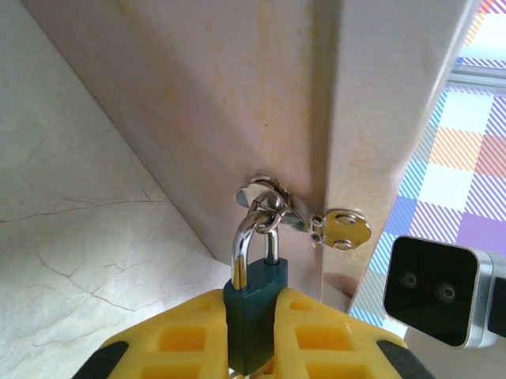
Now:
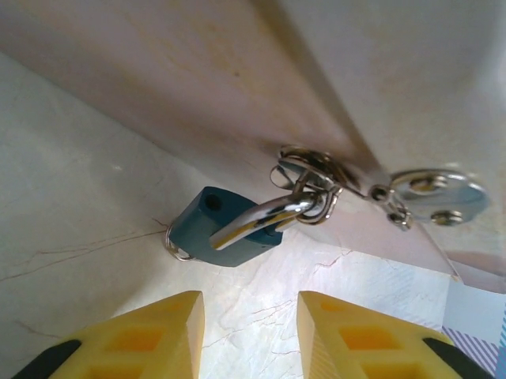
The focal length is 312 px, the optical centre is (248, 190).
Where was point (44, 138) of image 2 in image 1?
[94, 107]
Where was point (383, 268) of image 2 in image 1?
hidden
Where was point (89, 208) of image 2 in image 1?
[106, 170]
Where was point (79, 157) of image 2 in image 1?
[111, 128]
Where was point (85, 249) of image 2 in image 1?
[95, 203]
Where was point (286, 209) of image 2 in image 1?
moved
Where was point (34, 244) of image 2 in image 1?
[64, 190]
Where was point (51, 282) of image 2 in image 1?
[67, 225]
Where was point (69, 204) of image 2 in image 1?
[94, 164]
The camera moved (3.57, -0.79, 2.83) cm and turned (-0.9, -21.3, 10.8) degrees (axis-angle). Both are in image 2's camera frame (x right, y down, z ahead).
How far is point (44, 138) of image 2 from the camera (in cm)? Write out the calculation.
In image 1: (94, 107)
Lens distortion: small
With the camera's turn undone = (94, 107) rotated by (0.9, 21.3, -10.8) degrees = (209, 128)
Disparity in x = 209 − 44 = 165 px
Pixels from centre = 209 − 248 = -39 px
Depth = (focal length × move right − pixels from centre × move ahead) / disparity = (312 × 3.57 − (-39) × 2.83) / 165 = (1113.84 − (-110.37)) / 165 = 1224.21 / 165 = 7.4 cm
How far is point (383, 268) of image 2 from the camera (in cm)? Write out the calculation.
In image 1: hidden, so can't triangulate
Depth by eye ≈ 26.5 cm
